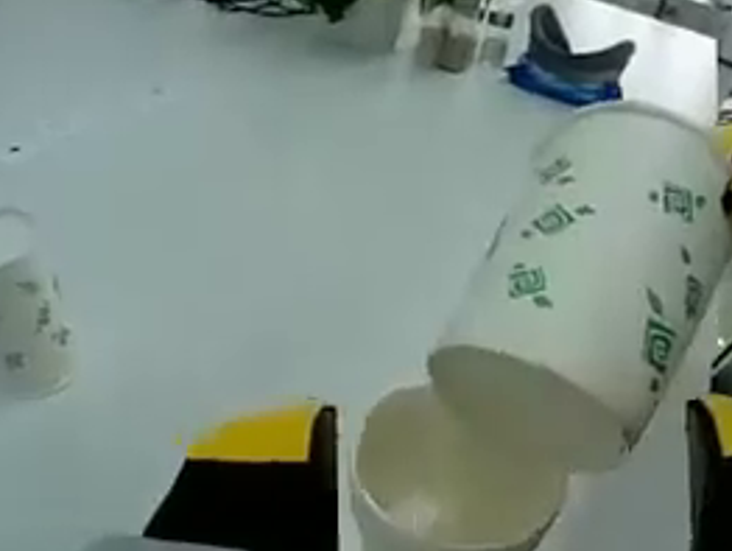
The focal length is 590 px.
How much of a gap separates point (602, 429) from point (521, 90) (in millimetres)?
785

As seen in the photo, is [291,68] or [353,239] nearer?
[353,239]

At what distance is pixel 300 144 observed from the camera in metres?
0.585

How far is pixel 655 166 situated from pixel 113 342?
1.057ft

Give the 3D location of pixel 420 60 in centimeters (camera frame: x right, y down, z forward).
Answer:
(7.8, -32.8, 86.2)

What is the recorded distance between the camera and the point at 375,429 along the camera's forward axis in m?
0.204

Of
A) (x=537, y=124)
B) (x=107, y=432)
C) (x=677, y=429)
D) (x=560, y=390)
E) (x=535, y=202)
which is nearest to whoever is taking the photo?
(x=560, y=390)

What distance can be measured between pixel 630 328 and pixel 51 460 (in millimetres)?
288

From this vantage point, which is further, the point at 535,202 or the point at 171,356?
the point at 171,356

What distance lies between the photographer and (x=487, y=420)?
15.0 cm

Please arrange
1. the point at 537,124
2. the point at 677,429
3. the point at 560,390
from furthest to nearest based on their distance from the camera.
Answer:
1. the point at 537,124
2. the point at 677,429
3. the point at 560,390

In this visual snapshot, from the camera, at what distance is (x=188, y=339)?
0.360 metres

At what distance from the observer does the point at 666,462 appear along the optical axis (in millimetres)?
313

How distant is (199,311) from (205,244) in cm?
7.3

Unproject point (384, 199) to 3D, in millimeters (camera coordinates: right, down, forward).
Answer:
(16, -67, 524)

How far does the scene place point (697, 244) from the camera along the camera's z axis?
5.01 inches

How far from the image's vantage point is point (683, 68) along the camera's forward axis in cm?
112.4

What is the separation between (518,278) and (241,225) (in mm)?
360

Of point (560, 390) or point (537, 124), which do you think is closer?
point (560, 390)

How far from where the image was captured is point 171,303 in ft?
1.259

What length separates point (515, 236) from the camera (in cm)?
14.0

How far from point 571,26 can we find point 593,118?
1333 mm

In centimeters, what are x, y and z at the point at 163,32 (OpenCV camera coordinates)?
(-32.3, -34.1, 81.0)
